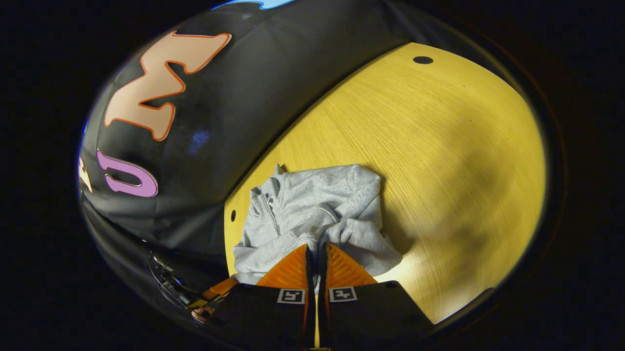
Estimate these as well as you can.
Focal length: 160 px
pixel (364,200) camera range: 19.7 cm
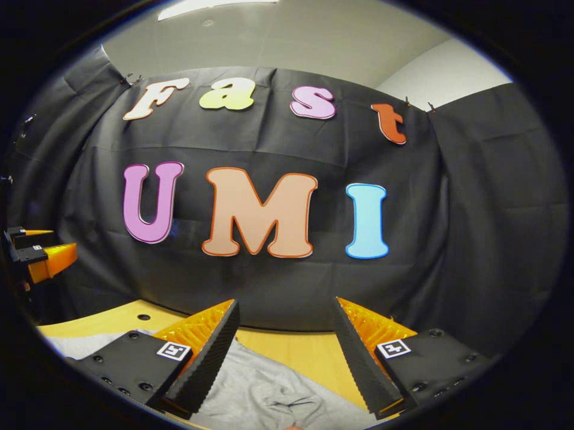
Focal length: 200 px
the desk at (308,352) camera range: 45.4 cm
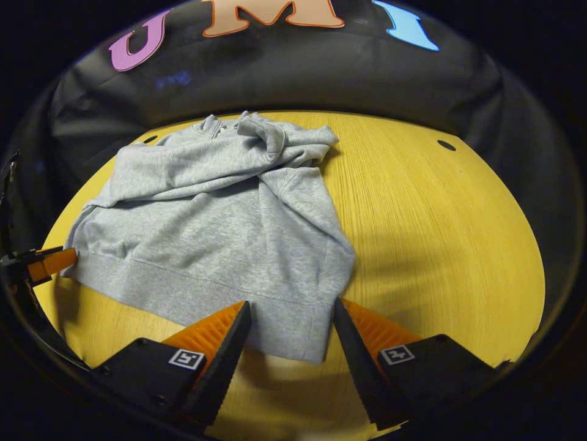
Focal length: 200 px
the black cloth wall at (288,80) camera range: 40.2 cm
